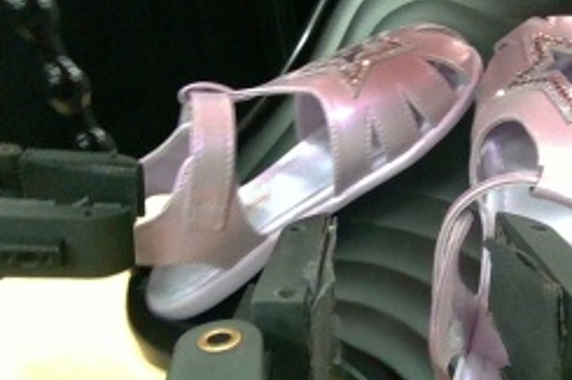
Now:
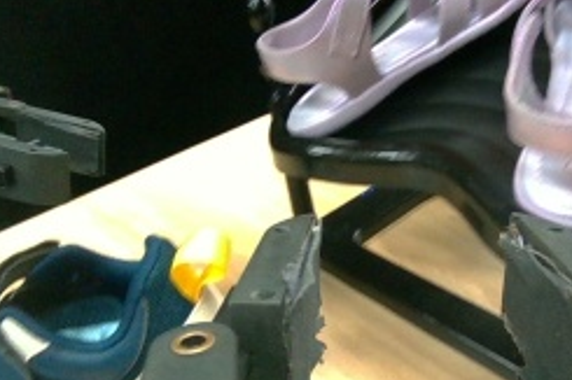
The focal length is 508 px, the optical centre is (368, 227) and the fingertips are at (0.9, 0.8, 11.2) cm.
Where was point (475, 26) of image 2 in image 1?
[381, 170]
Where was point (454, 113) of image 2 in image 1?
[360, 278]
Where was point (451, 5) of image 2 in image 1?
[347, 148]
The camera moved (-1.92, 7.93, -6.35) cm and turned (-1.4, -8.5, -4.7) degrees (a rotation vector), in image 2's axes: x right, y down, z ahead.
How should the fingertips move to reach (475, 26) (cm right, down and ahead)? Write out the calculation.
In image 1: (381, 170)
Lens distortion: small
Without the rotation = (381, 170) rotated by (1.4, 8.5, 4.7) degrees = (463, 161)
Parallax in y = 161 - 26 = 135 px
Pixels from centre = 161 - 227 = -66 px
Depth = (focal length × move down - pixels from centre × move ahead) / parallax = (508 × 7.93 - (-66) × (-6.35)) / 135 = (4028.44 - 419.1) / 135 = 3609.34 / 135 = 26.7 cm
Right of the camera = (x - centre x) × depth / focal length = (475 - 368) × 26.7 / 508 = 5.6 cm
Down from the camera = (y - centre y) × depth / focal length = (26 - 227) × 26.7 / 508 = -10.6 cm
Offset = (right, down, depth) - fingertips = (5.6, -10.6, 26.7) - (0.9, 0.8, 11.2) = (4.7, -11.4, 15.5) cm
If I closed now, would that point be between the fingertips? no
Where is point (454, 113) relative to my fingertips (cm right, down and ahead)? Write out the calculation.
In image 1: (360, 278)
Lens distortion: small
Without the rotation = (360, 278) rotated by (1.4, 8.5, 4.7) degrees = (432, 268)
Parallax in y = 268 - 113 = 155 px
Pixels from centre = 268 - 227 = 41 px
Depth = (focal length × move down - pixels from centre × move ahead) / parallax = (508 × 7.93 - 41 × (-6.35)) / 155 = (4028.44 - (-260.35)) / 155 = 4288.79 / 155 = 27.7 cm
Right of the camera = (x - centre x) × depth / focal length = (454 - 368) × 27.7 / 508 = 4.7 cm
Down from the camera = (y - centre y) × depth / focal length = (113 - 227) × 27.7 / 508 = -6.2 cm
Offset = (right, down, depth) - fingertips = (4.7, -6.2, 27.7) - (0.9, 0.8, 11.2) = (3.8, -7.0, 16.5) cm
If I closed now, would that point be between the fingertips? no
